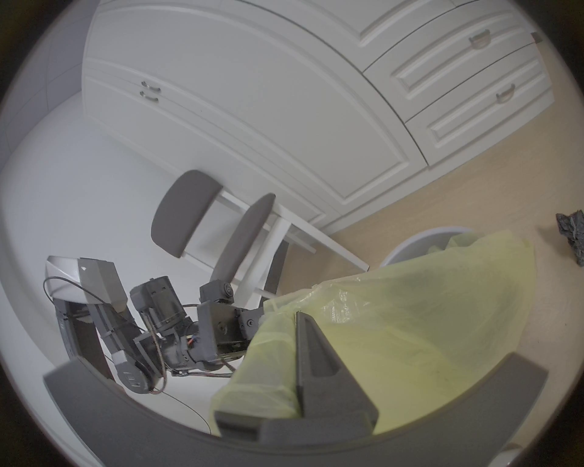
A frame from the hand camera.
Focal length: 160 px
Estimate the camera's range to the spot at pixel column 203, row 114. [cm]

I'd say 41.3 centimeters.

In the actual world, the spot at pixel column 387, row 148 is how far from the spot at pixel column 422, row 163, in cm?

14.1 centimeters or so.

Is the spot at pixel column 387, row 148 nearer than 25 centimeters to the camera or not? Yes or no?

no

